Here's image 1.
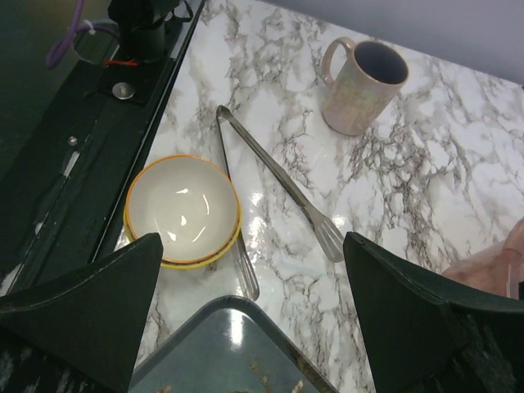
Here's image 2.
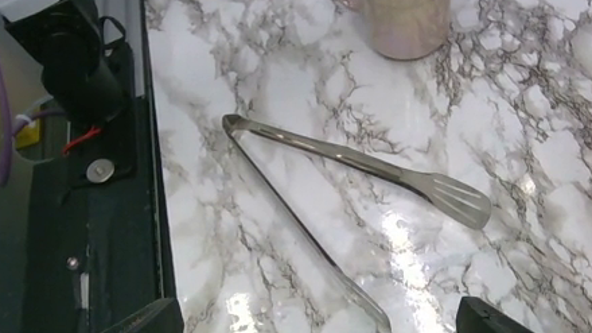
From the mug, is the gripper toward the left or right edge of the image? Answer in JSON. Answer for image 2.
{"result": "left"}
